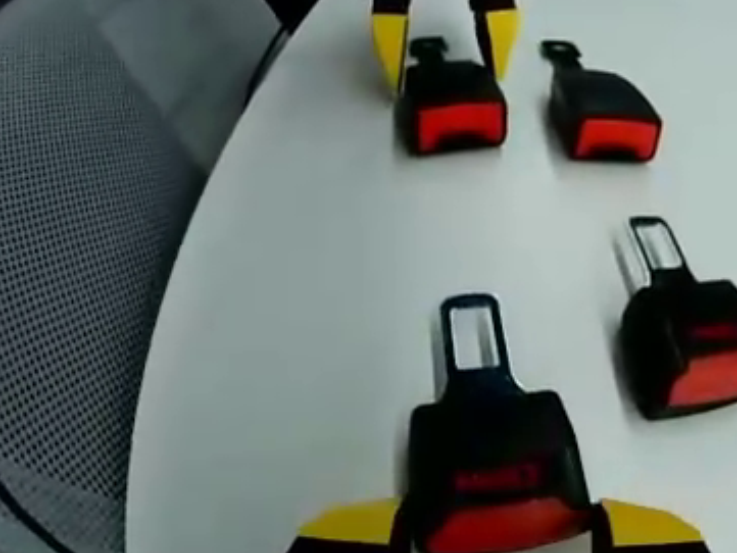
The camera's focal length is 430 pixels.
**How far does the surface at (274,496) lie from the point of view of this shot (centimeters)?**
approx. 13.6 cm

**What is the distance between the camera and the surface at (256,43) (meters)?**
approx. 0.359 m

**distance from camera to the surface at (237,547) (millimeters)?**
approx. 126 mm

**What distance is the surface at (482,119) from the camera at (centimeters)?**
approx. 19.9 cm

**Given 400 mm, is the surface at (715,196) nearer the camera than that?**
yes

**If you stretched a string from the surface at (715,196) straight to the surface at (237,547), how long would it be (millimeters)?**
approx. 276 mm

